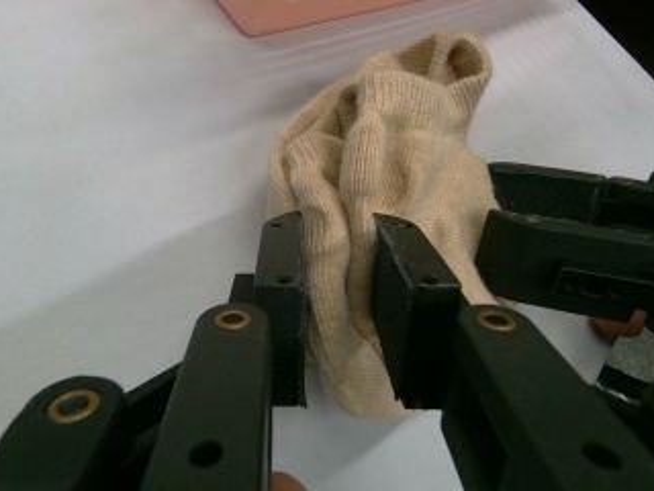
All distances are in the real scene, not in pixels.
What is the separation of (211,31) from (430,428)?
0.464 feet

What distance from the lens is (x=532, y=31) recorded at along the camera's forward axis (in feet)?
0.947

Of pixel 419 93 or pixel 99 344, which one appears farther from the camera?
pixel 419 93

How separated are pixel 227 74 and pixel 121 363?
0.097 meters

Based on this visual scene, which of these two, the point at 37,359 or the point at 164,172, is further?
the point at 164,172

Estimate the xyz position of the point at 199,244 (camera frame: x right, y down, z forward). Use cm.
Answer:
(-3.2, 0.0, 11.0)

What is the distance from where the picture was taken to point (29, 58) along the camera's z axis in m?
0.109

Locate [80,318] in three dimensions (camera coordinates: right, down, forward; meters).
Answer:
(-0.052, 0.015, 0.088)

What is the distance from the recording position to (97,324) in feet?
0.294

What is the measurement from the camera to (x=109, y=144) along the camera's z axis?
110mm

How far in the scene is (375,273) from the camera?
0.094 meters

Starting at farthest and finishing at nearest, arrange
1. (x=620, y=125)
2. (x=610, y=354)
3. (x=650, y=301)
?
(x=620, y=125), (x=610, y=354), (x=650, y=301)

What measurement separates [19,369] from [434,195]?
100mm

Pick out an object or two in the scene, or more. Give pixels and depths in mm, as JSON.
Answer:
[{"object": "sock", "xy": [391, 144], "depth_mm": 110}]

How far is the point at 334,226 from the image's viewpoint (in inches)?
3.83

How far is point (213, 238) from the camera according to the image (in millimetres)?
113

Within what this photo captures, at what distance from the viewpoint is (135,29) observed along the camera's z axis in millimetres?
132

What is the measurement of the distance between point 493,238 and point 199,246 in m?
0.073
